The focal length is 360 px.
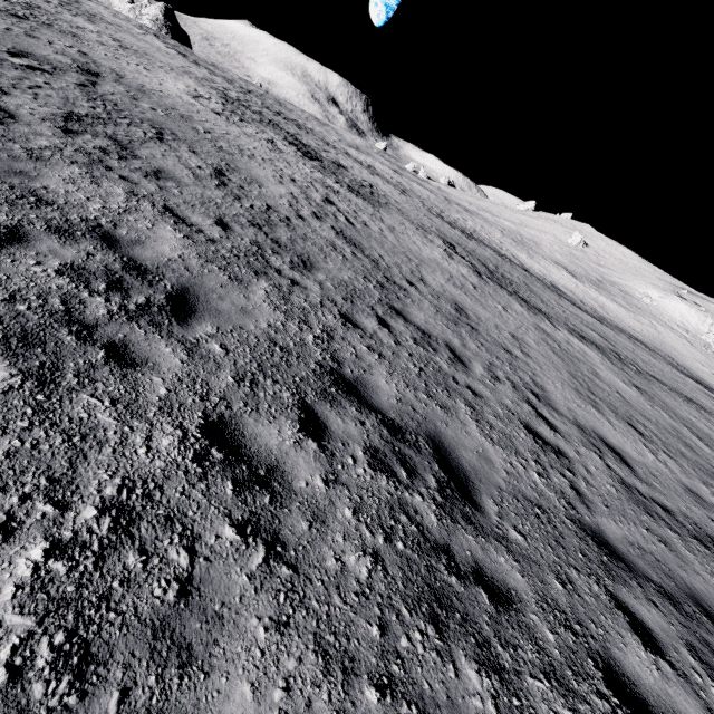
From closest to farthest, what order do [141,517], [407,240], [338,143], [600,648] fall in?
[141,517] < [600,648] < [407,240] < [338,143]

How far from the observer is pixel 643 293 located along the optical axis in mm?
50219

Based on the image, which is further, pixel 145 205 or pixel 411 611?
pixel 145 205

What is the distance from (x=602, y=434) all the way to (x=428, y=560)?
24.9ft

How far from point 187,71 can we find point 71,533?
43.5m

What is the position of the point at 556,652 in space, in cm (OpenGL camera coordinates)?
(170, -252, -304)

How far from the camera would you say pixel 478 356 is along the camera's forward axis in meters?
8.85

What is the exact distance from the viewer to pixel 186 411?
10.7ft

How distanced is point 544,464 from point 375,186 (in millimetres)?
29058

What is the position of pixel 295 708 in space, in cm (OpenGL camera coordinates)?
(-33, -190, -192)

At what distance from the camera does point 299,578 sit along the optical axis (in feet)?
8.21

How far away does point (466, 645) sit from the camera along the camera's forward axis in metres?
2.70

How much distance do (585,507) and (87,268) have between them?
7648mm

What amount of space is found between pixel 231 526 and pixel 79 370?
6.25 feet

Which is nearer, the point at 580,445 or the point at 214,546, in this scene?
the point at 214,546

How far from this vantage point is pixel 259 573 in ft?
7.88

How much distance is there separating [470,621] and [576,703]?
94 centimetres

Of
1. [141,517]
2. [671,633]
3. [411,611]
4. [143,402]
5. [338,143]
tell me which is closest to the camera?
[141,517]

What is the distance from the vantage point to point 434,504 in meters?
3.85

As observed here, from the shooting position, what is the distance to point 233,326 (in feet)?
15.9

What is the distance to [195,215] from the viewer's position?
748 cm

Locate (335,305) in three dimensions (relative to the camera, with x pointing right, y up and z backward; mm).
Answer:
(-438, 1044, -7188)

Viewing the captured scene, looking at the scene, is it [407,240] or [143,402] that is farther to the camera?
[407,240]
